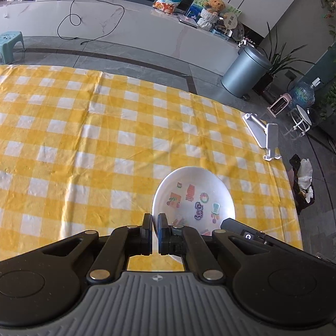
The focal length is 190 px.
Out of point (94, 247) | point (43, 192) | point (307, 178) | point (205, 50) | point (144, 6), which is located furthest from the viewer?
point (205, 50)

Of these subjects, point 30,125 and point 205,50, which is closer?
point 30,125

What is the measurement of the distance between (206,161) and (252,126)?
0.743 feet

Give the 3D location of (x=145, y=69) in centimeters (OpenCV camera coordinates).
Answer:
(-13.7, -64.7, 113.9)

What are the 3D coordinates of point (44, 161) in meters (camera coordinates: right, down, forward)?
(-0.187, -0.011, 0.251)

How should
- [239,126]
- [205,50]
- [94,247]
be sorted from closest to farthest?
[94,247], [239,126], [205,50]

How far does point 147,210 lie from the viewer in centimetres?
28.3

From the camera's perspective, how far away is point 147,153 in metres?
0.33

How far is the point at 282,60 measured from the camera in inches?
51.64

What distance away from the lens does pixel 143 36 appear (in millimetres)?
1149

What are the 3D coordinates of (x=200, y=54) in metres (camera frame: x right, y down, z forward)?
(0.270, -0.896, 1.314)

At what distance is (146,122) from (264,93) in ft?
5.77

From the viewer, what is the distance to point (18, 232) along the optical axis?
0.19 metres

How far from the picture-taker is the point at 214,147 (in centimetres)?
40.5

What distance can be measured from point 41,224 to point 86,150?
0.14 metres

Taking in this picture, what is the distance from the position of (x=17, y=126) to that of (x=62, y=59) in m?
0.98

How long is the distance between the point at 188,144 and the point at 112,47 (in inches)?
46.85

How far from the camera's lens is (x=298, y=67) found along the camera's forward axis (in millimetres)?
1589

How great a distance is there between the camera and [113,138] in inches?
12.53

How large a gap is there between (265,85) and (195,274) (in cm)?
196.3

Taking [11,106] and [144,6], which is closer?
[11,106]

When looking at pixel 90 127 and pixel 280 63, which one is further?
pixel 280 63

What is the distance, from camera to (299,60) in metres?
1.42
